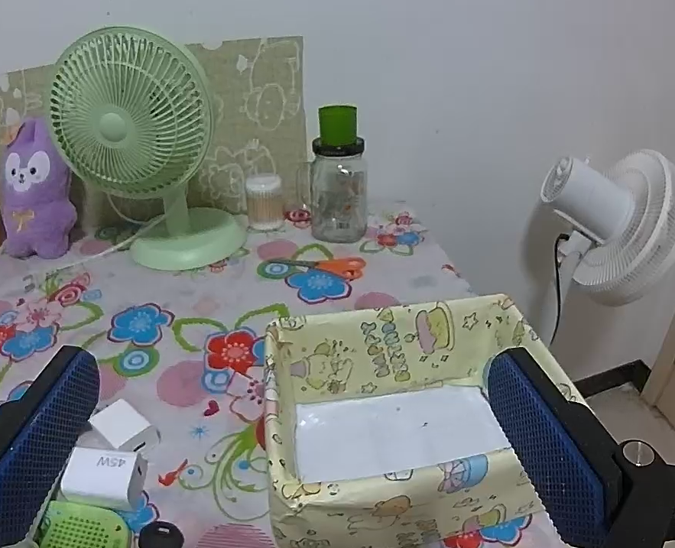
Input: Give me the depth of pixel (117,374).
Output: Approximately 424 mm
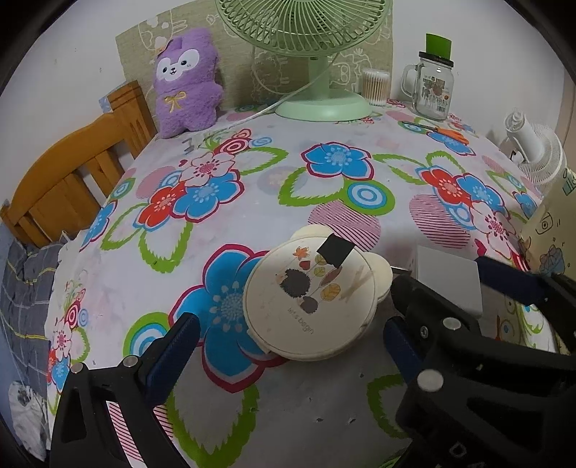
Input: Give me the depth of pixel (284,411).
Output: Approximately 89 mm
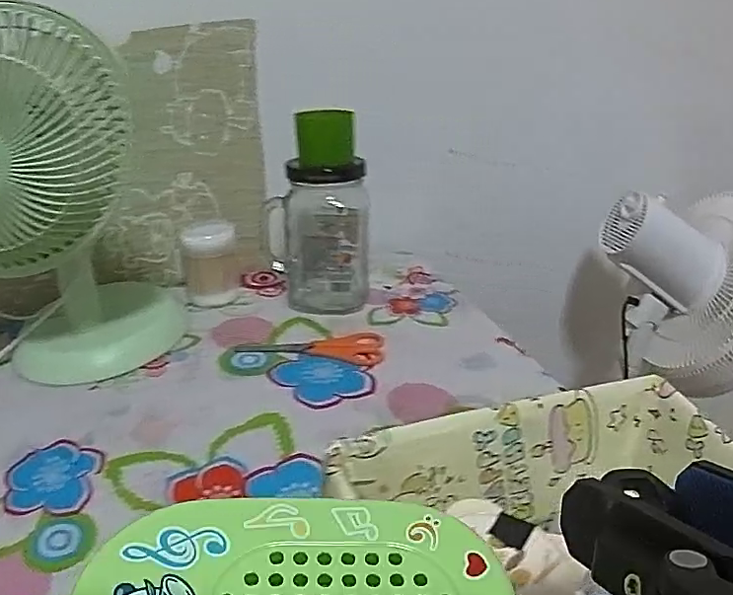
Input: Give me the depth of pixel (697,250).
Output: Approximately 678 mm
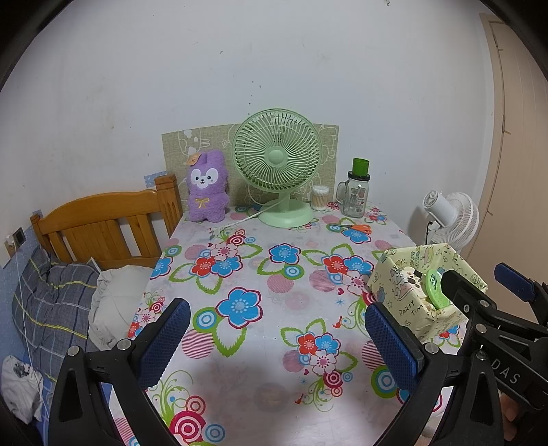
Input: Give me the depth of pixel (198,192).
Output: Approximately 583 mm
